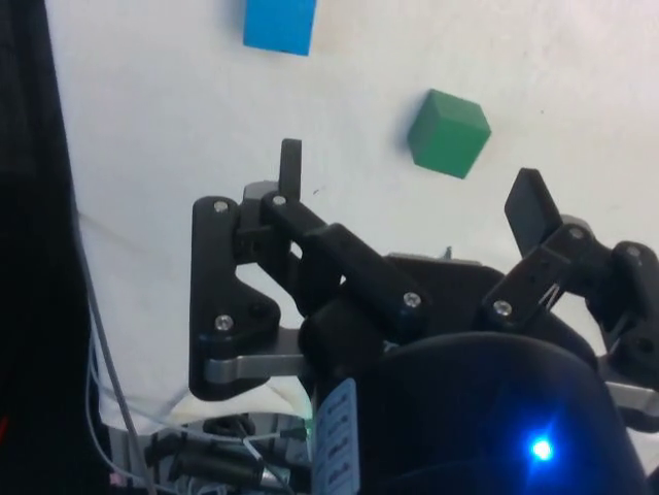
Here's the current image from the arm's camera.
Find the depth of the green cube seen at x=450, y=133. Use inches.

20.4 in

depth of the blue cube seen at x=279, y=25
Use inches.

18.1 in

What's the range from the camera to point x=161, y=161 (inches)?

23.2 in

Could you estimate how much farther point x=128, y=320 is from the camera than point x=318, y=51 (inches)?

7.8 in

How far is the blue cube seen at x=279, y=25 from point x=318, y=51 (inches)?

2.7 in

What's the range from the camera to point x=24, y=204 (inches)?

56.5 in

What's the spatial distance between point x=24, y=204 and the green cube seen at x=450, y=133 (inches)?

47.8 in

